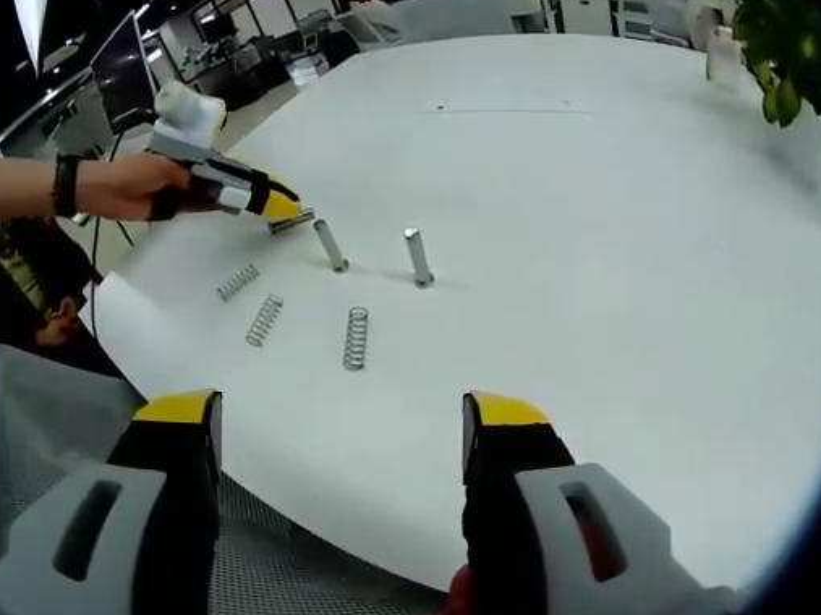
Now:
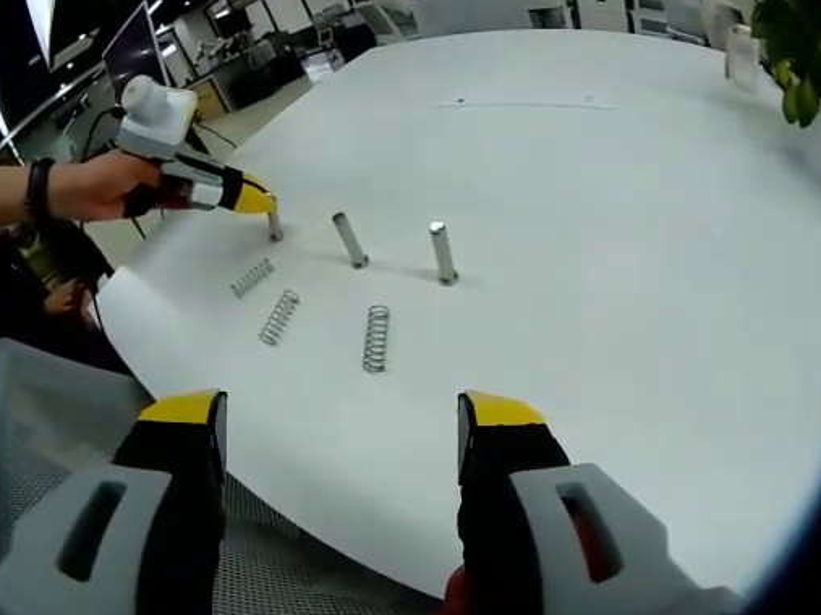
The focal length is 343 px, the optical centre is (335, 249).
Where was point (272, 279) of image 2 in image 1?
[257, 283]
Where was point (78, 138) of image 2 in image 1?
[65, 144]
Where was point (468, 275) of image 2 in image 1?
[445, 278]
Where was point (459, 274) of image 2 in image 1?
[434, 277]
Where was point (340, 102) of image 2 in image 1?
[323, 109]
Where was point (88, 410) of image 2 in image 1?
[83, 412]
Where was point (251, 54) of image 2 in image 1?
[237, 59]
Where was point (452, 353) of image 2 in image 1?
[428, 351]
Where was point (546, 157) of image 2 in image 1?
[522, 162]
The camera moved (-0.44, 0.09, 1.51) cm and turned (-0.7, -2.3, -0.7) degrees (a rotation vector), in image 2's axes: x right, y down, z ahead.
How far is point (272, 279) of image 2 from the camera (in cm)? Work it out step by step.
In image 1: (257, 283)
Lens distortion: small
Without the rotation = (257, 283) rotated by (0.7, 2.3, 0.7) degrees = (271, 278)
Shift in x = 271 - 272 = -1 px, too small to triangulate
Estimated depth ≈ 35.9 cm
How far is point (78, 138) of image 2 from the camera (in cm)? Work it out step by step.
In image 1: (65, 144)
Lens distortion: too large to triangulate
Estimated depth ≈ 422.9 cm
